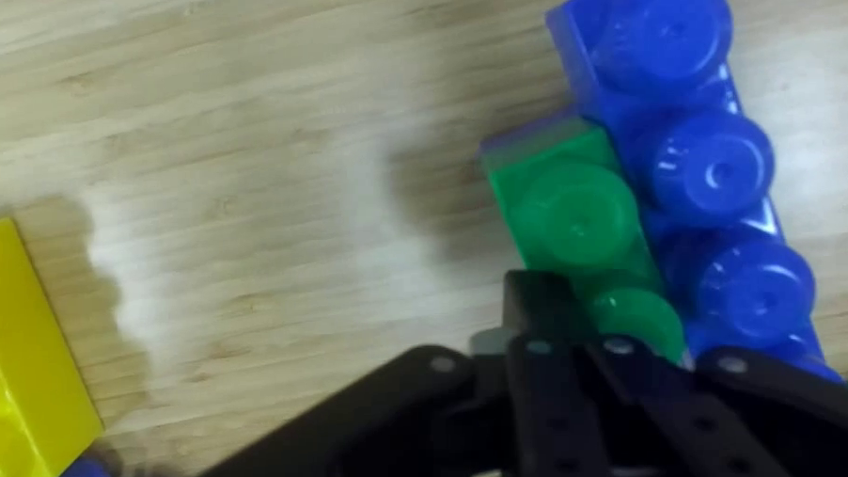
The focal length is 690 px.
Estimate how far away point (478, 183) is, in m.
0.251
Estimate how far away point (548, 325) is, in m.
0.138
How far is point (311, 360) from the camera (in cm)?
27.2
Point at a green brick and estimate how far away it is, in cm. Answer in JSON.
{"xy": [566, 201], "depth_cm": 16.2}
